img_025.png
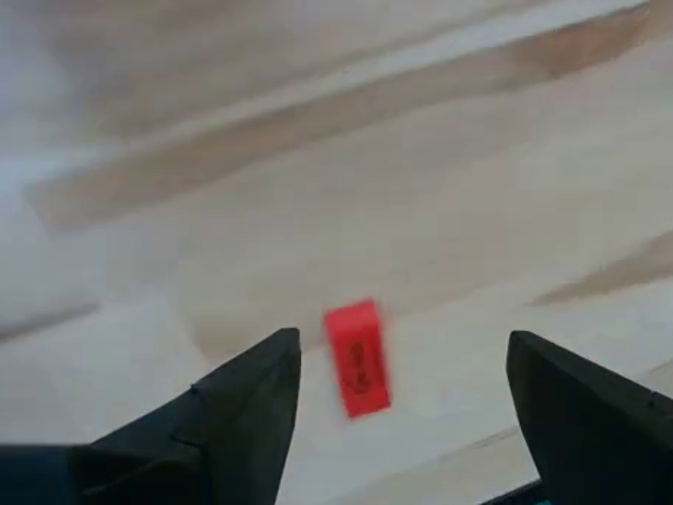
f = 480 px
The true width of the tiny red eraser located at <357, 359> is 2 cm.
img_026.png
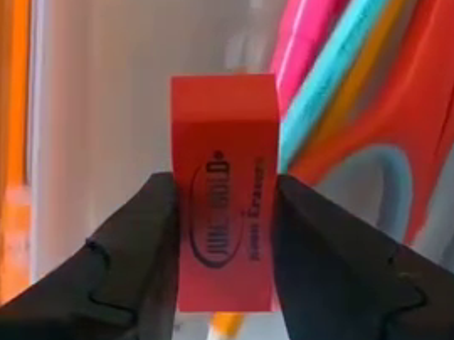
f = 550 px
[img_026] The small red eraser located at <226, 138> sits 9 cm from the camera.
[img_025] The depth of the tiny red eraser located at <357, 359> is 19 cm.
